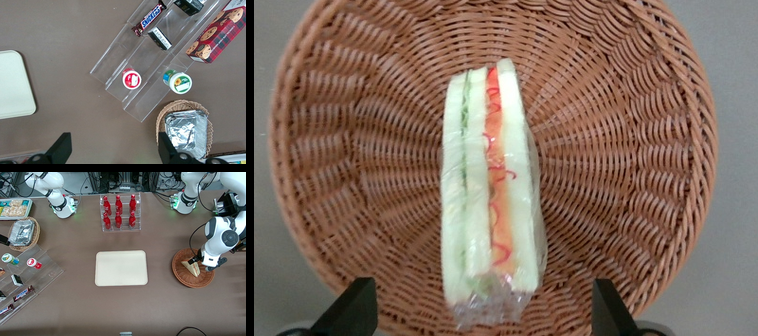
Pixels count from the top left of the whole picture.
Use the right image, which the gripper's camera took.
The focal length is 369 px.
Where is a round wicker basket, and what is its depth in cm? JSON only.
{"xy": [627, 105], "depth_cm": 26.7}
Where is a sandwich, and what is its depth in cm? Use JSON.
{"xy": [489, 195], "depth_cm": 18.9}
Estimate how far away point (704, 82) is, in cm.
21.8
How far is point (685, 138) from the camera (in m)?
0.233
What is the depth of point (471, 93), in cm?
21.7
